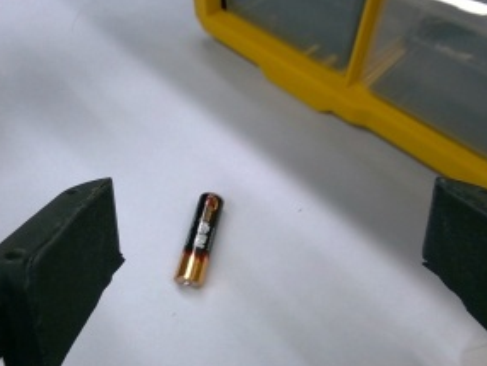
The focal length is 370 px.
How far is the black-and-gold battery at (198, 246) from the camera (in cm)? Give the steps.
Physical span ≈ 4.8 cm
Edges: (187, 284), (215, 195)
Span in pixels = √((215 − 187)² + (284 − 195)²) = 93 px
Depth = focal length × physical span / span in pixels = 370 × 4.8 / 93 = 19.1 cm
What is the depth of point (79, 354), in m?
0.166
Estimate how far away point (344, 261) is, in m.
0.187
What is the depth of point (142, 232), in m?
0.202
